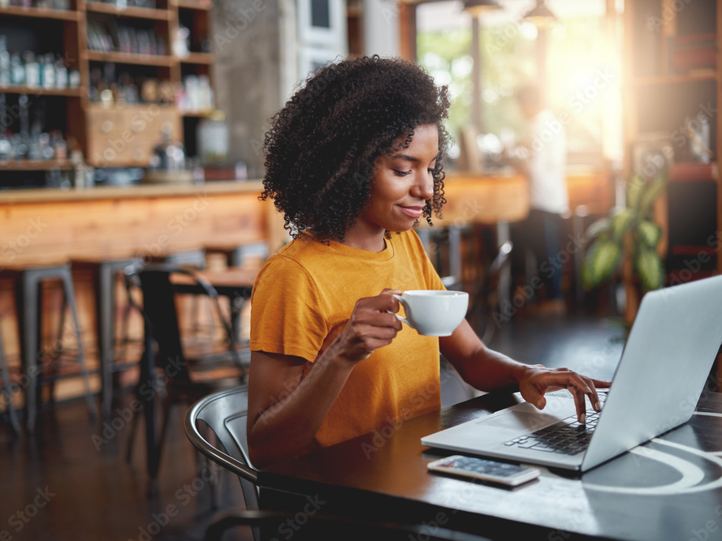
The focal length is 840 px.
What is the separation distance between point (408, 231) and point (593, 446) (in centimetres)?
70

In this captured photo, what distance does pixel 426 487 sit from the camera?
3.11ft

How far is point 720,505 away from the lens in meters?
0.89

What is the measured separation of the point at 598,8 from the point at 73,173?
7.14 metres

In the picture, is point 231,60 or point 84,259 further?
point 231,60

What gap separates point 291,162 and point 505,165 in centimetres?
691

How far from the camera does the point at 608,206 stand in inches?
349

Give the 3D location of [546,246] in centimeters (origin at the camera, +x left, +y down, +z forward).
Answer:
(-158, -21, 716)

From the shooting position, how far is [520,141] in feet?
25.8

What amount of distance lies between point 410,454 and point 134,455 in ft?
8.56

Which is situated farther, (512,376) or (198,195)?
(198,195)

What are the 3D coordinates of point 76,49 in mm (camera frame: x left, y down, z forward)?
(2202, -1711, 6446)

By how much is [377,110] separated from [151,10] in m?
6.14

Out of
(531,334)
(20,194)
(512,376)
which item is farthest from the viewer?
(531,334)

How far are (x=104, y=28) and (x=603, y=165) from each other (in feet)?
17.2

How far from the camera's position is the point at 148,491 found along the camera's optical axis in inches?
116

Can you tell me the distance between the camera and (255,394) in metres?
1.24

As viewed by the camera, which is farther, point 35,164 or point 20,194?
point 35,164

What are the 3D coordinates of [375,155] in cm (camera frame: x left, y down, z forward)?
(-2, -18, 133)

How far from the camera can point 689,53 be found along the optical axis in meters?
4.25

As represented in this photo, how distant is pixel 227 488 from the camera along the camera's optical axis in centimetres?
298

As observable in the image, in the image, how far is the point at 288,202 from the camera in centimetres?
143

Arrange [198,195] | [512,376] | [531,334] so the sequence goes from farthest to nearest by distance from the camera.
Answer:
1. [531,334]
2. [198,195]
3. [512,376]
